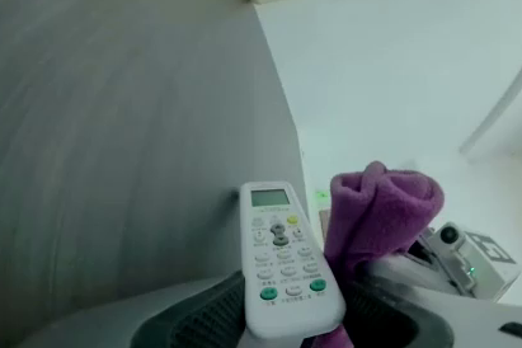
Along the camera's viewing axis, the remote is 85 millimetres out.
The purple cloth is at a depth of 76 millimetres.
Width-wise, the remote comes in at 43 millimetres.
